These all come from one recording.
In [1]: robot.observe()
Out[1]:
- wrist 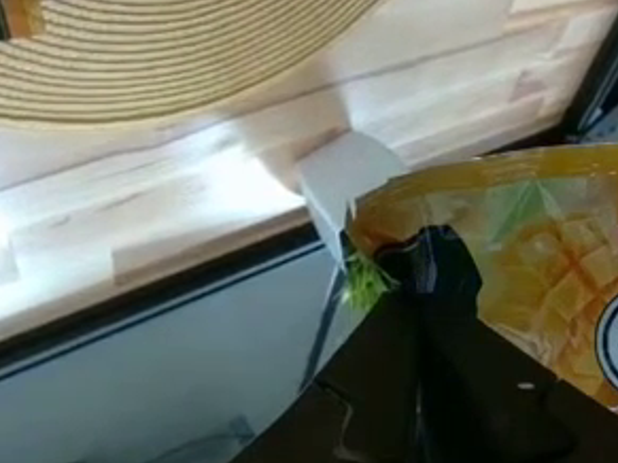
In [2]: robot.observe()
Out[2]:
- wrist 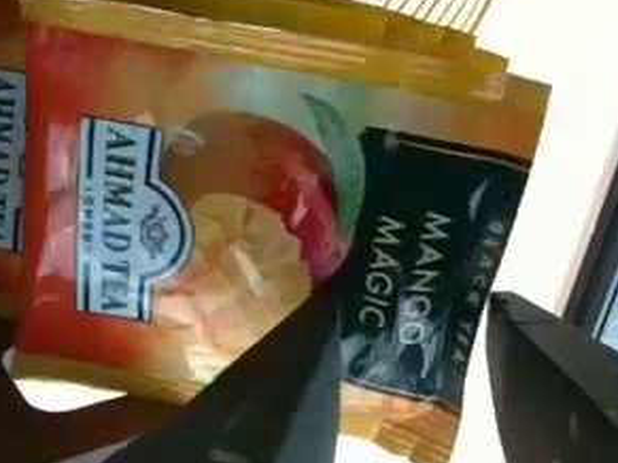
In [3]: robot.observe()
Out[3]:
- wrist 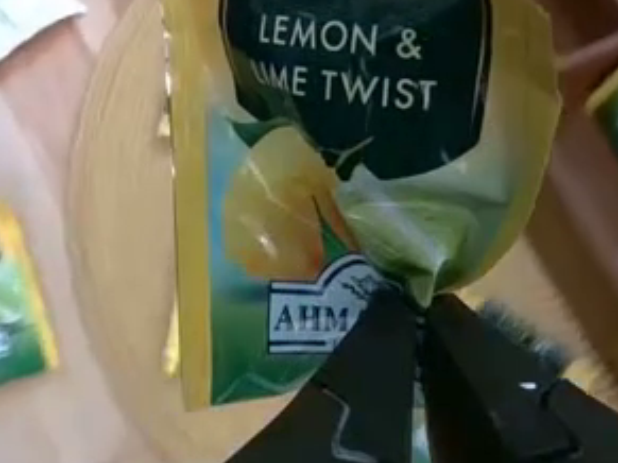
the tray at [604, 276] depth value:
249 mm
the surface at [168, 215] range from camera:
296 mm
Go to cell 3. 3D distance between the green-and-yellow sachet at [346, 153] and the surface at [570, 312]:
214 mm
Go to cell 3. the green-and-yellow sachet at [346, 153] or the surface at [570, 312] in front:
the green-and-yellow sachet at [346, 153]
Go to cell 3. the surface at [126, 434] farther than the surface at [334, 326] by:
157 mm
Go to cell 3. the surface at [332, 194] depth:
105 mm
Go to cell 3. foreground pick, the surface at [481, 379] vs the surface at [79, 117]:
the surface at [481, 379]
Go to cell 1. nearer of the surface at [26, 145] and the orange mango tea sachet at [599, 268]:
the orange mango tea sachet at [599, 268]
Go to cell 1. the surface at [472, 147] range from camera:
606 mm
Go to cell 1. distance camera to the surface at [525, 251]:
107 mm
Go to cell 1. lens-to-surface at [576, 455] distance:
60 mm
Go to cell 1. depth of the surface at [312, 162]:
476 mm
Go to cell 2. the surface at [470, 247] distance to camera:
98 mm
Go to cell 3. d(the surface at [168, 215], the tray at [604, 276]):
176 mm
